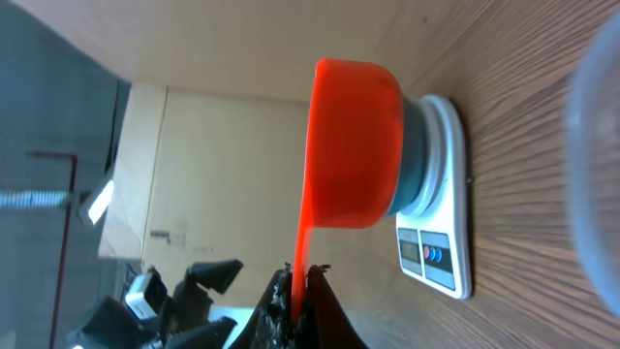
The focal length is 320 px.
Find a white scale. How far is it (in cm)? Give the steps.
Location: (431, 221)
Edges: (427, 95), (435, 288)
Span in pixels = sqrt((435 - 427)**2 + (288 - 95)**2) = 193 px
Actual span ~ 21.5 cm
Depth = focal length * actual span / span in pixels = 320 * 21.5 / 193 = 35.6 cm
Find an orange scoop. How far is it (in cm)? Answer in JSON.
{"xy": [354, 142], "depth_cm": 9.5}
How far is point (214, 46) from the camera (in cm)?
74.2
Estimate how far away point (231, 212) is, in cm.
112.9
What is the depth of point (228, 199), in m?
1.13
